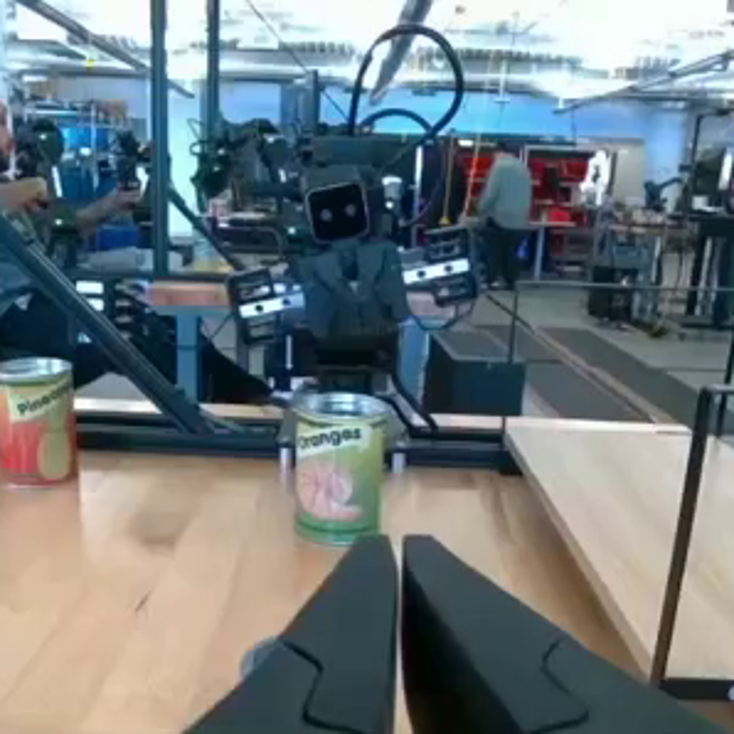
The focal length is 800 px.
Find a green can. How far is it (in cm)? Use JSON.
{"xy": [341, 419], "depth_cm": 57.5}
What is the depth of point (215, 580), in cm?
53.8
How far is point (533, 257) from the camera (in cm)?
496.8
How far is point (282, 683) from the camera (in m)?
0.07
